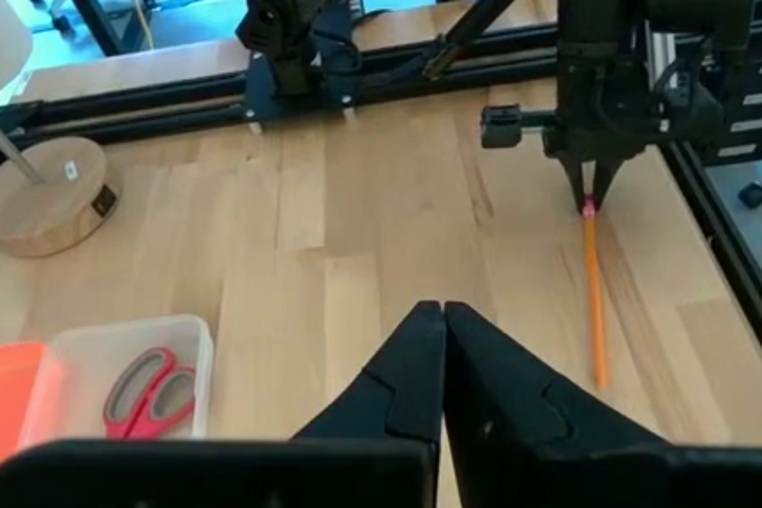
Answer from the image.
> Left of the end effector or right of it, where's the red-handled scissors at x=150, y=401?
left
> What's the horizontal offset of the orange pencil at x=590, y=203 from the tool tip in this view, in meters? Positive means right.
0.165
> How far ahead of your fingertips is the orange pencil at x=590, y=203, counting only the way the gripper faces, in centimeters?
38.5
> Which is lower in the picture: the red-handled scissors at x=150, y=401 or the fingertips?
the red-handled scissors at x=150, y=401
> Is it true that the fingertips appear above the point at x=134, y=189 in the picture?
no
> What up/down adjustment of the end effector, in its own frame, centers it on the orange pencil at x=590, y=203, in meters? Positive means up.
-0.092
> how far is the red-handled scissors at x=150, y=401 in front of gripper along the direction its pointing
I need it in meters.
0.275
